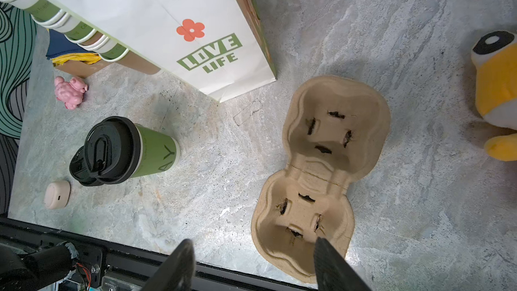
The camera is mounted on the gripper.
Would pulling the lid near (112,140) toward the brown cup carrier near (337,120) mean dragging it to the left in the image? no
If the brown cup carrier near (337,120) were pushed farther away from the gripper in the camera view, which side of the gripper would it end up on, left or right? right
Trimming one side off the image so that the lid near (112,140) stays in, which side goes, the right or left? right
